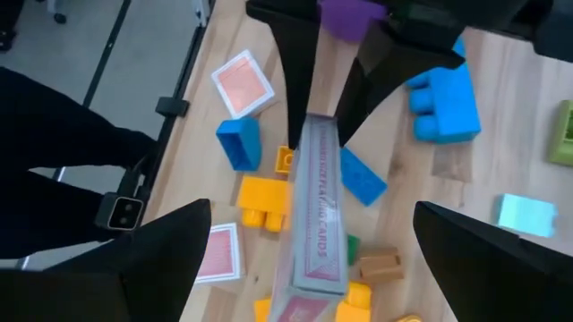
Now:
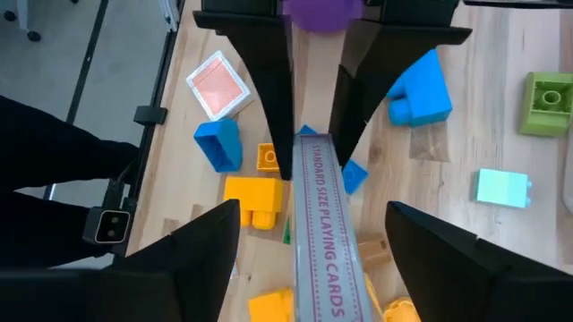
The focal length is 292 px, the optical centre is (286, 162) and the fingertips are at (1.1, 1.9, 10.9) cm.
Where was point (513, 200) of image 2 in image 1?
[536, 229]
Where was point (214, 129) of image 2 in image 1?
[236, 127]
